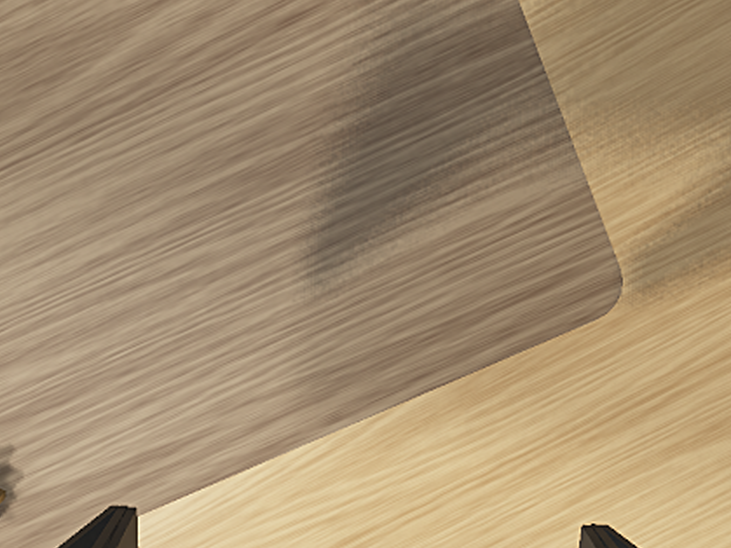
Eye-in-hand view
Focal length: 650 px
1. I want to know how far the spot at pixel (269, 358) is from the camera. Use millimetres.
202
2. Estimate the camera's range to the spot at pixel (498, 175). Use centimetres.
19.7
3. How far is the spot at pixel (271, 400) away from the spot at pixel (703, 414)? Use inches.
5.4
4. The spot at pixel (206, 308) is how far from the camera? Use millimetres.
197
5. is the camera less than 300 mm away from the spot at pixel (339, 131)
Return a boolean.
true
